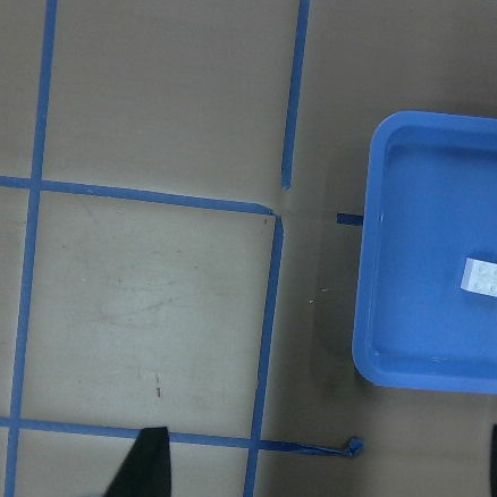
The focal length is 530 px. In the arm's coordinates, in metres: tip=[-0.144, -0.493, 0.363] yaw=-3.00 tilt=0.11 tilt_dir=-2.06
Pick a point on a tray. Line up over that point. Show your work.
Tray: at (479, 188)
Spot straight below the gripper: (283, 291)
Gap right in the image ~ 0.201 m
Gap up in the image ~ 0.100 m
Image right, in the arm's axes = (cos(yaw), sin(yaw)) = (cos(-3.00), sin(-3.00)) = (-0.990, -0.141)
Image up, in the arm's axes = (-sin(yaw), cos(yaw)) = (0.141, -0.990)
Move = gap right * image right + gap up * image up = 0.201 * (-0.990, -0.141) + 0.100 * (0.141, -0.990) = (-0.185, -0.127) m
Goal = tip + move = (-0.144, -0.493) + (-0.185, -0.127) = (-0.329, -0.620) m
Distance to move = sqrt((-0.185)**2 + (-0.127)**2) = 0.224 m
Already lined up (within 0.02 m)? 0.224 >= 0.02, so no
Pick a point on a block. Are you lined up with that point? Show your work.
Block: at (482, 279)
Spot straight below the gripper: (283, 291)
Gap right in the image ~ 0.197 m
Gap up in the image ~ 0.008 m
Image right, in the arm's axes = (cos(yaw), sin(yaw)) = (cos(-3.00), sin(-3.00)) = (-0.990, -0.141)
Image up, in the arm's axes = (-sin(yaw), cos(yaw)) = (0.141, -0.990)
Move = gap right * image right + gap up * image up = 0.197 * (-0.990, -0.141) + 0.008 * (0.141, -0.990) = (-0.194, -0.036) m
Goal = tip + move = (-0.144, -0.493) + (-0.194, -0.036) = (-0.338, -0.529) m
Distance to move = sqrt((-0.194)**2 + (-0.036)**2) = 0.197 m
Lined up (within 0.02 m)? 0.197 >= 0.02, so no
